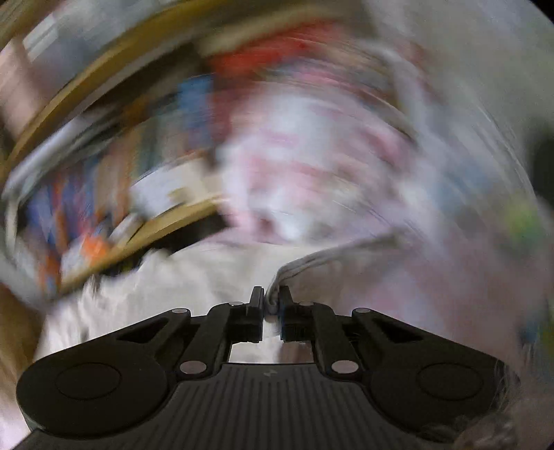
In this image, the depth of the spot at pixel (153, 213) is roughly 44.7 cm.
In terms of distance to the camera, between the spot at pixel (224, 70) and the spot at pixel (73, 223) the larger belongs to the spot at pixel (73, 223).
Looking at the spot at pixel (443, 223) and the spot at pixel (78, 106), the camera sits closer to the spot at pixel (443, 223).
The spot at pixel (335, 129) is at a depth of 27.0 cm.
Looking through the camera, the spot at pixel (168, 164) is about 40.4 cm away.
